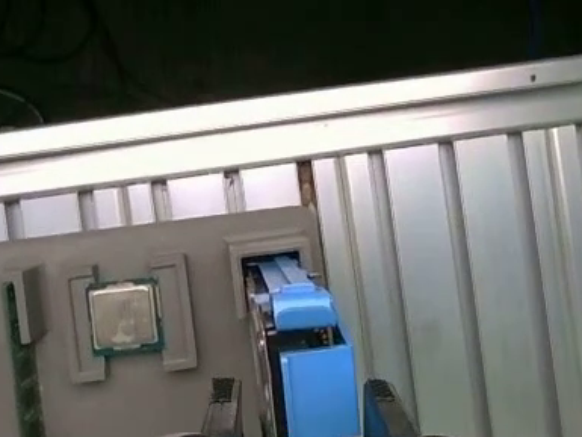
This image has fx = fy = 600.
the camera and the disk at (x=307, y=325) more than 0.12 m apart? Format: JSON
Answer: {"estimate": true}
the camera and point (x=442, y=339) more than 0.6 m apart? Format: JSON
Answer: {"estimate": false}
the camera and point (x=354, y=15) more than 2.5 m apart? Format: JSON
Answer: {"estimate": false}
